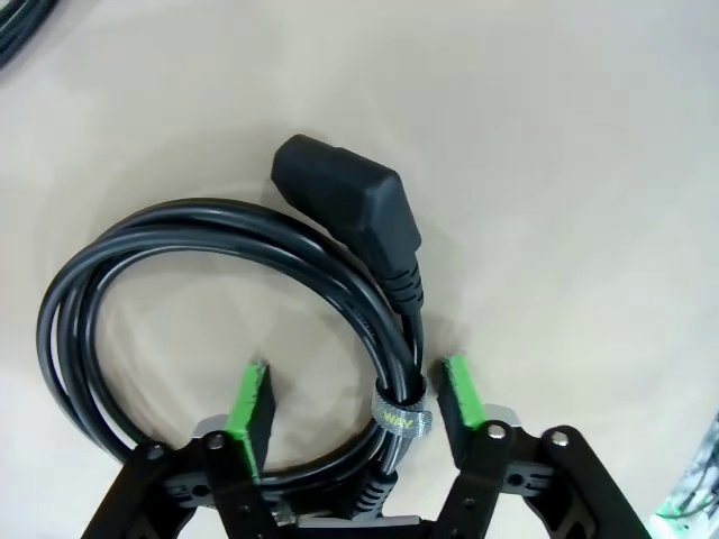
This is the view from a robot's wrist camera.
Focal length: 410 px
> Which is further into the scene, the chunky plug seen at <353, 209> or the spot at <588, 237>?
the spot at <588, 237>
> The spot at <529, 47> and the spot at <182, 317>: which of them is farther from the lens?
the spot at <182, 317>
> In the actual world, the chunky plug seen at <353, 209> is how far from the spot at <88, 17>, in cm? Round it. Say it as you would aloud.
twelve centimetres
